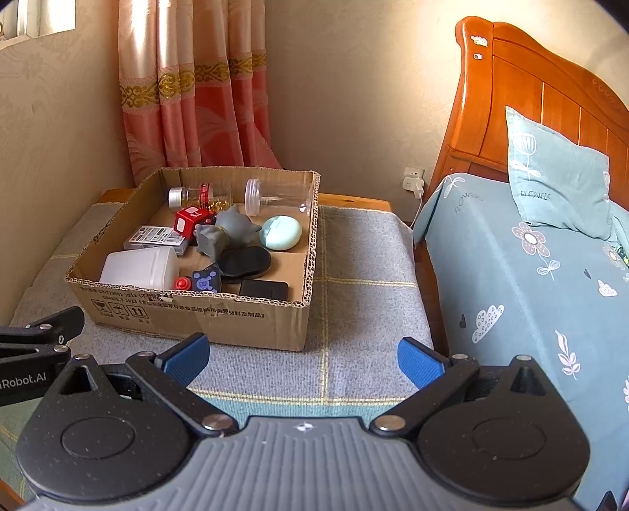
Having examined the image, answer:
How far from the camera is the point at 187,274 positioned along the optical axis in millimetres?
322

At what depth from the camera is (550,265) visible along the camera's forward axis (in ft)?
1.922

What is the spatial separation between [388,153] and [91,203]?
3.422ft

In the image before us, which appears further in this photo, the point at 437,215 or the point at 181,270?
the point at 437,215

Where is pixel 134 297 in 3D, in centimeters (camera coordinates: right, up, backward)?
(-15.4, -2.5, -23.0)

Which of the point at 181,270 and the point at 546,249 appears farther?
the point at 546,249

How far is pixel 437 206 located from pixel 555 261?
48.0 centimetres

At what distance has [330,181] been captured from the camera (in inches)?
46.53

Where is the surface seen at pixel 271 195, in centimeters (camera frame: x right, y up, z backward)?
(-5.1, 11.0, -42.5)

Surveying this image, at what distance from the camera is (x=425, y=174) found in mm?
1130

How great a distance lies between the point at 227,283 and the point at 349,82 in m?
0.930

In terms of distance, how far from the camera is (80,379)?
68 millimetres

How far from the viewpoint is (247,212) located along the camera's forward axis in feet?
1.317

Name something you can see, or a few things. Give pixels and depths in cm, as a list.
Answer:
- grey checked cloth [362, 267]: 37.7 cm
- wooden headboard [511, 79]: 66.7 cm
- blue floral bed [530, 295]: 51.2 cm

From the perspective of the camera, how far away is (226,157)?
74.3 centimetres

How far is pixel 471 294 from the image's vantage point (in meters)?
0.693

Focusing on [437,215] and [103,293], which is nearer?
[103,293]

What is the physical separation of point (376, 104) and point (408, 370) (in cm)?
107.9
